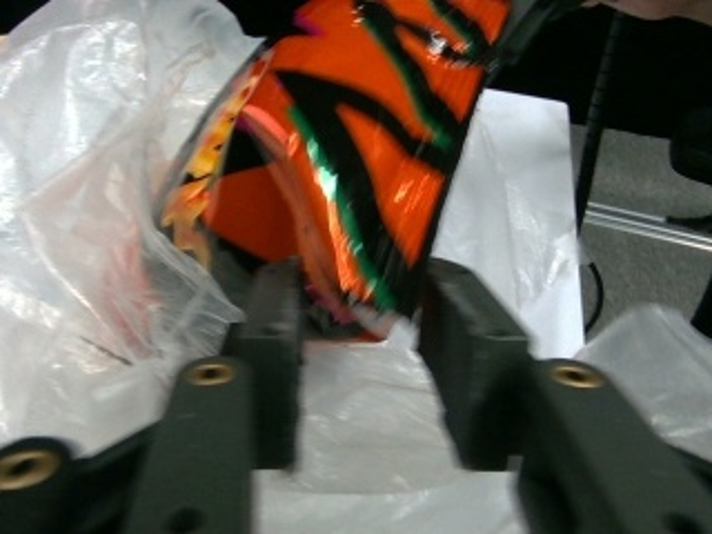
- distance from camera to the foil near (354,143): 105 mm.
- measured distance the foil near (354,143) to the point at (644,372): 234 mm.
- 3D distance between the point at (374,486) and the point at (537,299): 143 mm.
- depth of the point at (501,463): 85 mm.
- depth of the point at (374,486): 209 mm.
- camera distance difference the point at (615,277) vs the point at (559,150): 876 mm.
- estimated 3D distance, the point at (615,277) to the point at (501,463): 1328 mm.
